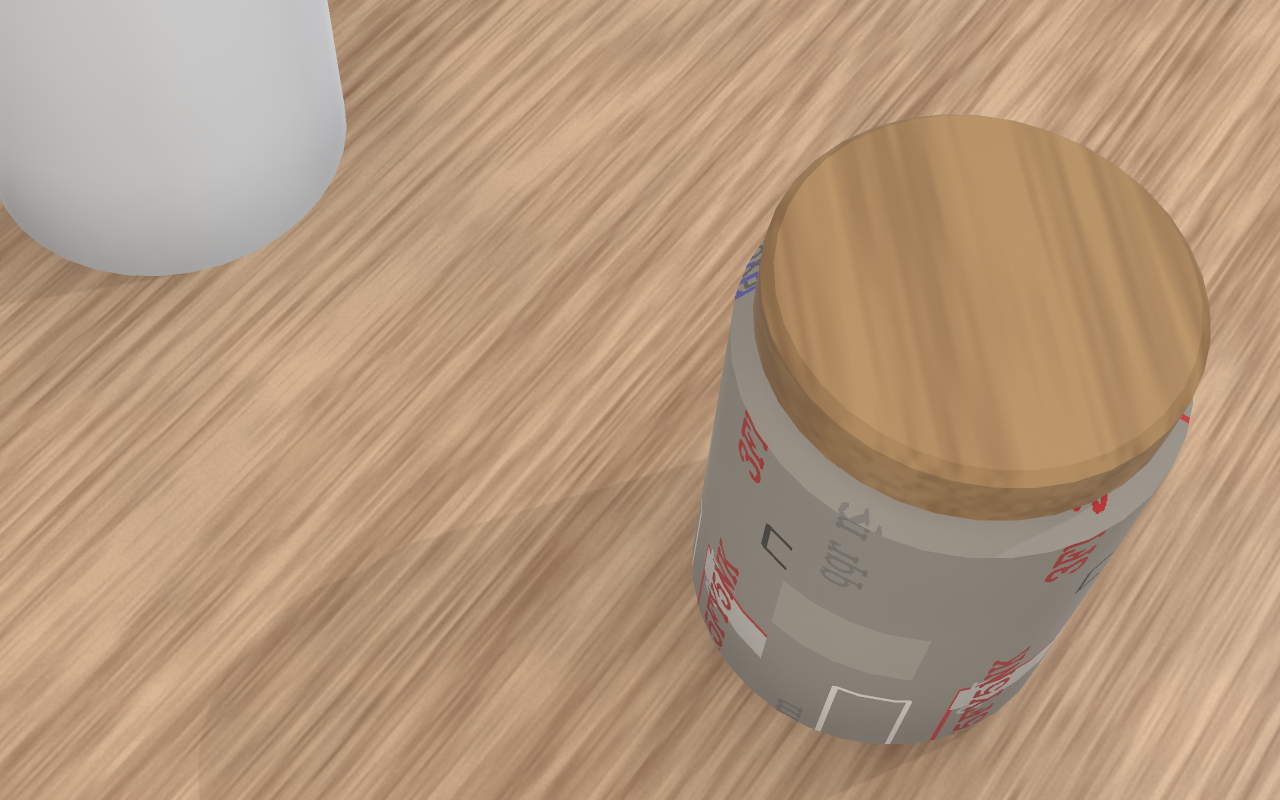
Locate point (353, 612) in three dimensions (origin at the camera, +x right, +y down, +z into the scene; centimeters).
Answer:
(-6.2, 4.6, 35.6)

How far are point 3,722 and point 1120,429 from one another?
23.1 cm

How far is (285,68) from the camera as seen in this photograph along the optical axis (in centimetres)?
36.8

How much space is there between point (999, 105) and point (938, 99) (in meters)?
0.016

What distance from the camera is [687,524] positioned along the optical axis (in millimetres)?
370

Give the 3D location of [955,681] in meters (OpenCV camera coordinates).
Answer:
(0.060, 0.053, 0.311)

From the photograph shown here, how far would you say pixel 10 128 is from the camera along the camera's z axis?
35.8cm

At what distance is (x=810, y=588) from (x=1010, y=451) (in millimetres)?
56

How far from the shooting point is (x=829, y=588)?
0.288 meters

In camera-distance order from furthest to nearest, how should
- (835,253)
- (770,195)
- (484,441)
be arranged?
(770,195), (484,441), (835,253)

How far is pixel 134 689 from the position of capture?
1.131 feet

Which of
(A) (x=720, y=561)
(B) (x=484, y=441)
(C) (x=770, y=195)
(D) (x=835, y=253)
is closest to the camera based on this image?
(D) (x=835, y=253)

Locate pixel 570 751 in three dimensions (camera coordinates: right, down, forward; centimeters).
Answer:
(-1.4, 7.3, 34.2)

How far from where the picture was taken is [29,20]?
12.74 inches

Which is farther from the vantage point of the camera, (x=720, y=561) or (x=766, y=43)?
(x=766, y=43)

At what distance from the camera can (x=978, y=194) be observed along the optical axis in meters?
0.275

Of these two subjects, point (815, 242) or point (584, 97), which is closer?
point (815, 242)

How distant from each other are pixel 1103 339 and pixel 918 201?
0.038 meters

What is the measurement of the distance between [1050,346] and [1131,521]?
0.123 feet

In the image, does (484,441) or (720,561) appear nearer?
(720,561)

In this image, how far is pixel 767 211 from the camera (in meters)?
0.417

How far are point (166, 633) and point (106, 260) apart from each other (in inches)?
3.82

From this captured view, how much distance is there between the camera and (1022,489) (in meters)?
0.250
